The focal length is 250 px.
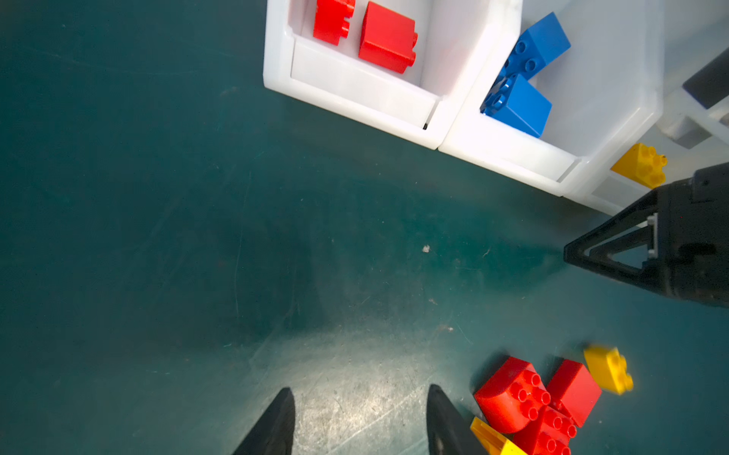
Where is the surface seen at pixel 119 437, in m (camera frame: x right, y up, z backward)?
(-0.133, -0.103, -0.139)

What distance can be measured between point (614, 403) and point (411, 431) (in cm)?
21.1

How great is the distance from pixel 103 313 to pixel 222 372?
7.2 centimetres

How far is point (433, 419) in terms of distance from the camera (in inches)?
3.17

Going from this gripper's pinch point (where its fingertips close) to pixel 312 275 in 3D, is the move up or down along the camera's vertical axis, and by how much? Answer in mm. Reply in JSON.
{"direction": "up", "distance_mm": 25}

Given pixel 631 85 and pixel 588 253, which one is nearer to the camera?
pixel 631 85

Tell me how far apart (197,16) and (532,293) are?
323 millimetres

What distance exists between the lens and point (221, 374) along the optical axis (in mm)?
155

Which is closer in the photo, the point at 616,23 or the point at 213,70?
the point at 213,70

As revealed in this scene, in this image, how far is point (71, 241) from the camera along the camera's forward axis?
14.1cm

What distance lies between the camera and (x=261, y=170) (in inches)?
6.76

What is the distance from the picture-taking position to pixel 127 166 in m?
0.152

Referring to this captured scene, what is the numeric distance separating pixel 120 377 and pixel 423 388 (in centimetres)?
18.9

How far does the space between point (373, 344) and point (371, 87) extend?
0.159 m

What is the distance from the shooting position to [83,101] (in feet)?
0.489

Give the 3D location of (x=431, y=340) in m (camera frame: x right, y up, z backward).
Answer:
(0.053, -0.074, -0.194)

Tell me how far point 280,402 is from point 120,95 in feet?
0.627

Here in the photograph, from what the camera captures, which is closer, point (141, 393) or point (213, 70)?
point (141, 393)

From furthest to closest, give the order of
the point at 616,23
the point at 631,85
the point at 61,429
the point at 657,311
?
the point at 657,311 → the point at 616,23 → the point at 631,85 → the point at 61,429

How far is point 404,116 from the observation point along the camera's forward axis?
0.168 metres

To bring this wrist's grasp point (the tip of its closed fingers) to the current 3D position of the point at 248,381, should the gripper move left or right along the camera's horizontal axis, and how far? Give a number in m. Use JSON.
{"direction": "left", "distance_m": 0.070}

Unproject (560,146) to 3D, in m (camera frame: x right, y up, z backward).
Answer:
(0.163, 0.069, -0.208)

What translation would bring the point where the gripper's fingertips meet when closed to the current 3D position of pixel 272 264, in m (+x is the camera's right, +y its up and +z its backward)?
(-0.059, 0.033, -0.073)

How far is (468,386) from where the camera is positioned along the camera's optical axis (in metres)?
0.199

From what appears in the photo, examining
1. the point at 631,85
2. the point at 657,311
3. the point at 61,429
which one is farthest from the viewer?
the point at 657,311

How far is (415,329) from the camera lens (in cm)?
19.1

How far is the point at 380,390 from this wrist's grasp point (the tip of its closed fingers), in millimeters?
100
